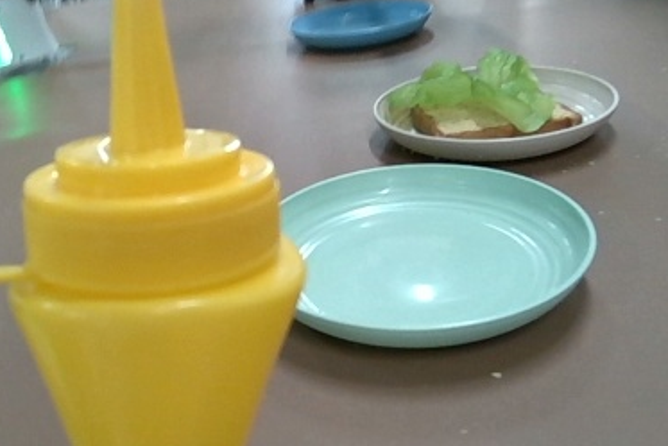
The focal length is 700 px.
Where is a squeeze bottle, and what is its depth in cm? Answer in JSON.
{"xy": [156, 294], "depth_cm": 9.7}
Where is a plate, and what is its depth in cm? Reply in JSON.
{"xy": [427, 255], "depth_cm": 42.6}
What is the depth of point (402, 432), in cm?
30.8
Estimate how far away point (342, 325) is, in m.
0.339
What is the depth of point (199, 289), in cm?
9.9
